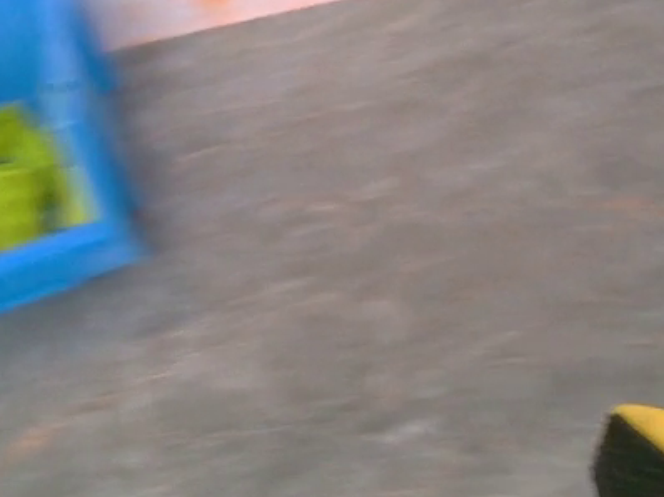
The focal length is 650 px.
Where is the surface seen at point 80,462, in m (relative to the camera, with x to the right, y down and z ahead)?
(-0.133, 0.113, 0.346)

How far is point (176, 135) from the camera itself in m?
0.478

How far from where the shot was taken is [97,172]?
35.0 centimetres

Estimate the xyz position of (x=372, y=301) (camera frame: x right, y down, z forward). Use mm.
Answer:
(23, 29, 378)

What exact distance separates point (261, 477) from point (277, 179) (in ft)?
0.636

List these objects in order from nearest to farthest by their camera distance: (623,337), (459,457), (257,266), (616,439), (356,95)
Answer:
(616,439) < (459,457) < (623,337) < (257,266) < (356,95)

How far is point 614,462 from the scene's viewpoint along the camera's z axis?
0.095 meters

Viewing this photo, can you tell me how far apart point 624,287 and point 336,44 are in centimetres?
28.3

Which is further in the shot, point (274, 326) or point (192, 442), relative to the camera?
point (274, 326)

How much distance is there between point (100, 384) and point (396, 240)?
0.191 meters

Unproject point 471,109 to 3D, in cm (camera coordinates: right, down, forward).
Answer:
(9.6, -9.7, 45.2)

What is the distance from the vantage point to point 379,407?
1.125 ft

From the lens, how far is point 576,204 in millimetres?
396

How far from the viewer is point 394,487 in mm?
320

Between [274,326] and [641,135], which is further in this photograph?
[641,135]

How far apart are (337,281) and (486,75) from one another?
0.196 metres

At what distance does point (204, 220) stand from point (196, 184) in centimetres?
3.5

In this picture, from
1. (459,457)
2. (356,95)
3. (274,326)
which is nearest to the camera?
(459,457)

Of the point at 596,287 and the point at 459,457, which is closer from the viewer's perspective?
the point at 459,457

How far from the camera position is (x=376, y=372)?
1.160 ft

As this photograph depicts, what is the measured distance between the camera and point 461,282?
1.239ft

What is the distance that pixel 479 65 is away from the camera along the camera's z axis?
47.5cm

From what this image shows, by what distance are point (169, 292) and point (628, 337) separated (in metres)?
0.257
